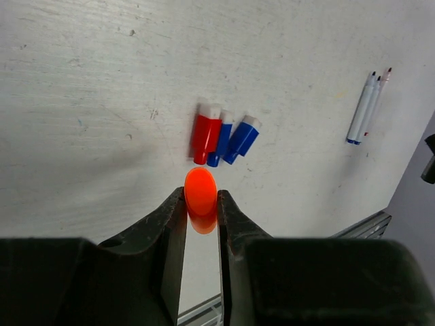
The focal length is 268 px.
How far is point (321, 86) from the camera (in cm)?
26.0
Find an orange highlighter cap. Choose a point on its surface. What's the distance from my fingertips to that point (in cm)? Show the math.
Where the fingertips would meet: at (202, 195), depth ~ 14.9 cm
Orange highlighter cap: at (200, 190), depth ~ 13.0 cm
Forward = object depth - fingertip depth = 13.0 - 14.9 = -1.9 cm
Right of the fingertips ~ 0.0 cm
Down from the fingertips ~ -0.5 cm
Straight-line distance = sqrt(forward**2 + right**2 + down**2) = sqrt((-1.9)**2 + 0.0**2 + (-0.5)**2) = 2.0 cm
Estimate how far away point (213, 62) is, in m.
0.171
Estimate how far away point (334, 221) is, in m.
0.446
